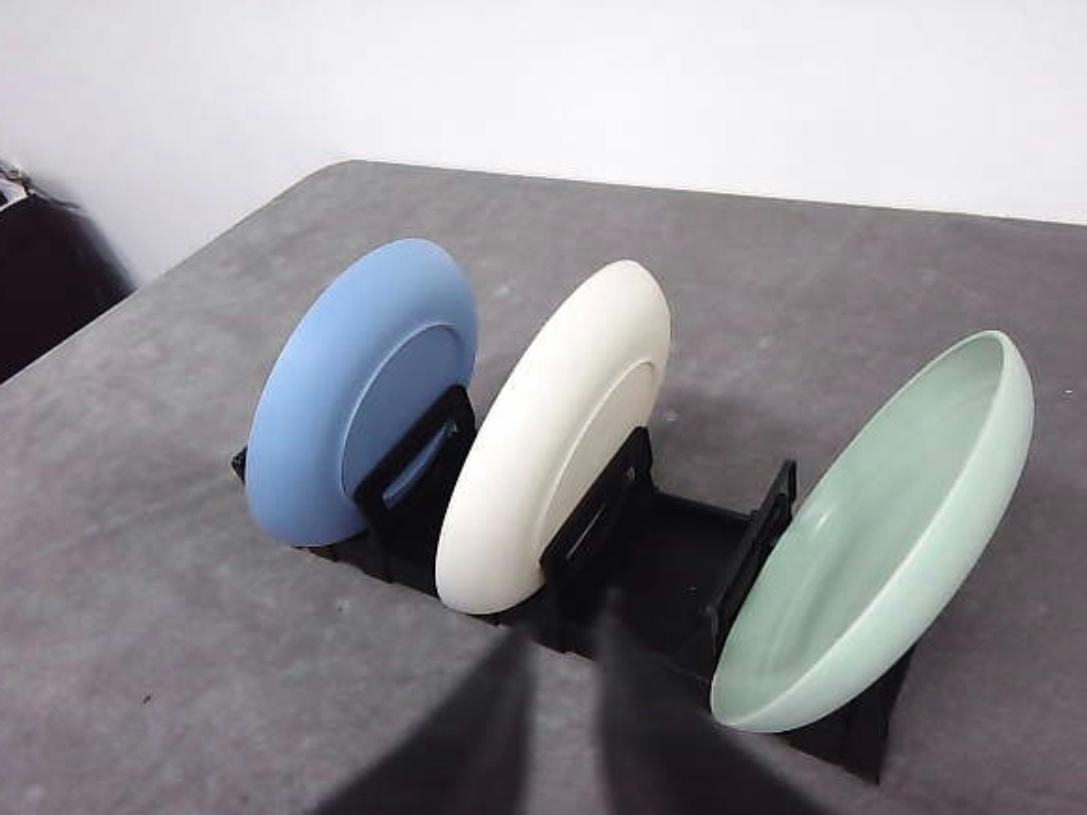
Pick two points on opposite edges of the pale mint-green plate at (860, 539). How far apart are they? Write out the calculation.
True span ≈ 16.8 cm
Edges: (744, 727), (1020, 359)
Span in pixels = √((1020 - 744)² + (727 - 359)²) = 460 px
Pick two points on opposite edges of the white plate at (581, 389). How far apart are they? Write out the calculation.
True span ≈ 18.3 cm
Edges: (445, 604), (654, 280)
Span in pixels = √((654 - 445)² + (604 - 280)²) = 386 px
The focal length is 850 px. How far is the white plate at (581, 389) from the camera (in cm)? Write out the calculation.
Distance = focal length · true span / span in pixels = 850 · 18.3 / 386 = 40.3 cm
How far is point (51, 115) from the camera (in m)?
1.459
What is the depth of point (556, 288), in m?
0.746
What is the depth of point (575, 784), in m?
0.413
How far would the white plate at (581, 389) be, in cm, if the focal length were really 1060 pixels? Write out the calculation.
Distance = focal length · true span / span in pixels = 1060 · 18.3 / 386 = 50.3 cm
